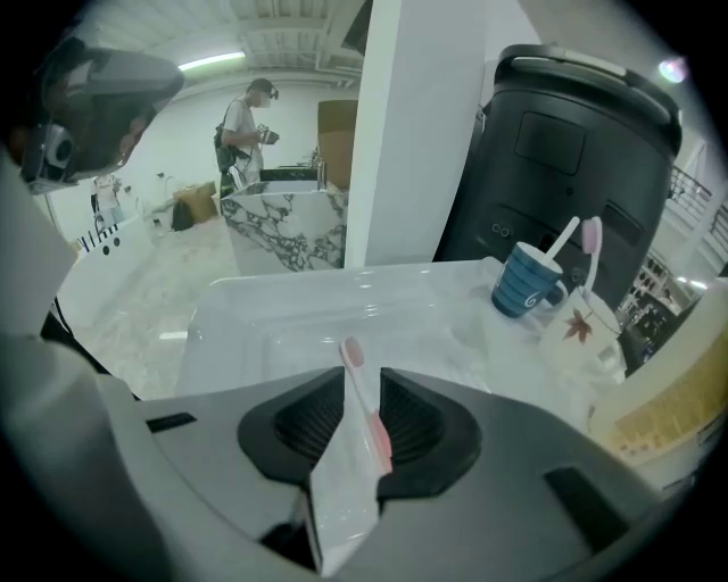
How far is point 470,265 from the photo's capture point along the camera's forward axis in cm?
28.1

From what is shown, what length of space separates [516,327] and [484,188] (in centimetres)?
38.5

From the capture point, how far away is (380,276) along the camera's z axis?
228mm

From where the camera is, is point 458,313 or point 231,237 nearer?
point 458,313

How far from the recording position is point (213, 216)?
2342mm

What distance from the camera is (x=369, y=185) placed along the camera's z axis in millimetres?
367

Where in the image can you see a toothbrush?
(361, 387)

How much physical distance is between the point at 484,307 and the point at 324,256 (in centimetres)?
64.9

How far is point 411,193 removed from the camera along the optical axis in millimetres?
371

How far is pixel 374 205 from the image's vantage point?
1.204 feet

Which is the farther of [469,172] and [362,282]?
[469,172]

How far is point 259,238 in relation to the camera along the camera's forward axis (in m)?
0.61

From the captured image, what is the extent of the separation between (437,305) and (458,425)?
17.8 cm

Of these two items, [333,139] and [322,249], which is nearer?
[322,249]

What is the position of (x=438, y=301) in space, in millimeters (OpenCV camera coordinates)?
(101, 22, 215)

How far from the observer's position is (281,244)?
0.66 m

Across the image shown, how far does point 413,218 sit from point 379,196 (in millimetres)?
115

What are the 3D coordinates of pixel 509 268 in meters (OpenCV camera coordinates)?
(0.199, -0.022, 0.190)
